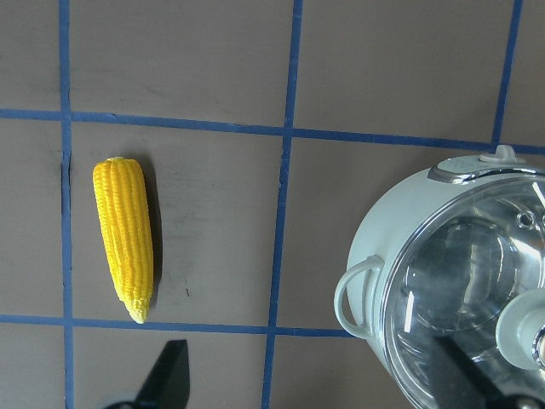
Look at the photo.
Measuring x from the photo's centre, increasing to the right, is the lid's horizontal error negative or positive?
positive
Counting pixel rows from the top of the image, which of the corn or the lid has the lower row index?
the corn
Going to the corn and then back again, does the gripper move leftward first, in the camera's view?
yes
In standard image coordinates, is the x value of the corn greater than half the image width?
no
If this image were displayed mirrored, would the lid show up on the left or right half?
left
